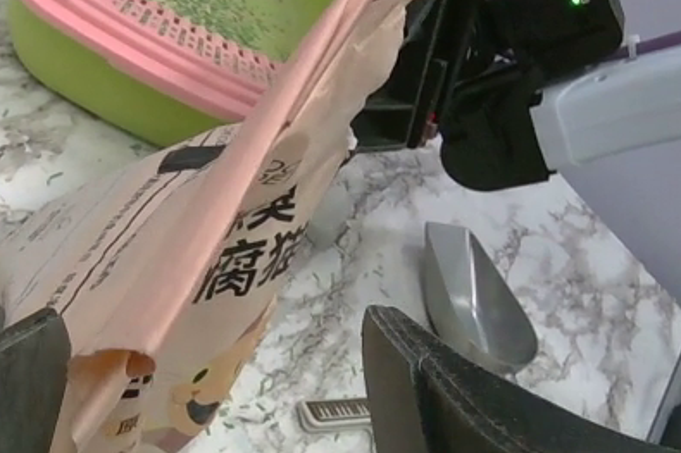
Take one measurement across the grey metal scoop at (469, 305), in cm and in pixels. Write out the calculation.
Physical size: about 12.4 cm
Endpoints: (426, 238), (512, 371)
Size in the image = sqrt((512 - 426)^2 + (371 - 238)^2) = 158 px
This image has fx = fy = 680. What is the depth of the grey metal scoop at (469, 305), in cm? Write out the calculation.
Depth = focal length * physical size / size in the image = 680 * 12.4 / 158 = 53.4 cm
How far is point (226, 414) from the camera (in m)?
0.41
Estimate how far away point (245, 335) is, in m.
0.28
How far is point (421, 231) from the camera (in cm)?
60.6
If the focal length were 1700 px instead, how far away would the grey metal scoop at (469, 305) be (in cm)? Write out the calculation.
Depth = focal length * physical size / size in the image = 1700 * 12.4 / 158 = 133.4 cm
